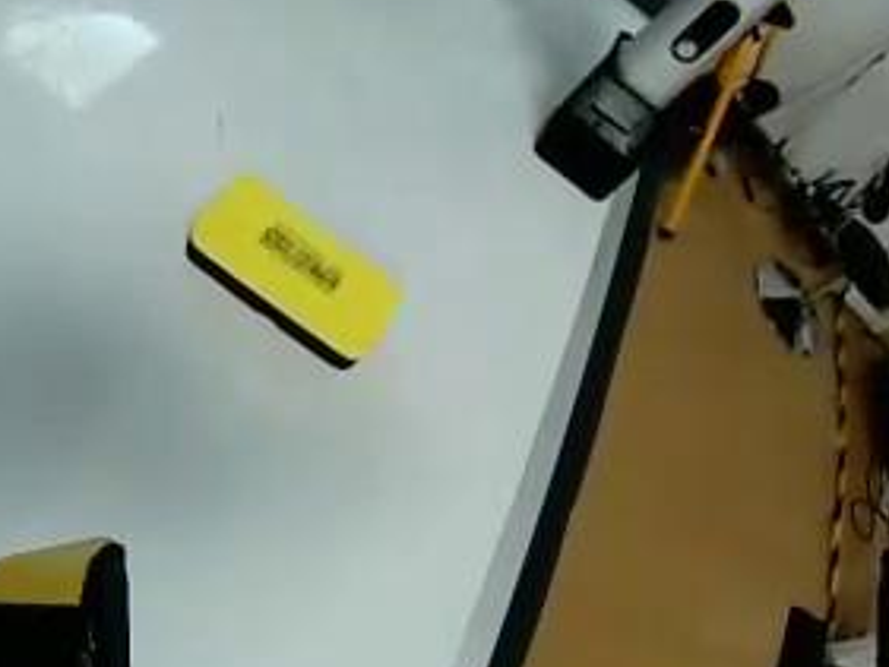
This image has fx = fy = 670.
Determine the length of the yellow eraser seen at column 257, row 244. No need to be exact.
Answer:
11 cm
Need depth of the yellow eraser seen at column 257, row 244 from the camera. No need to be exact.
Answer:
31 cm
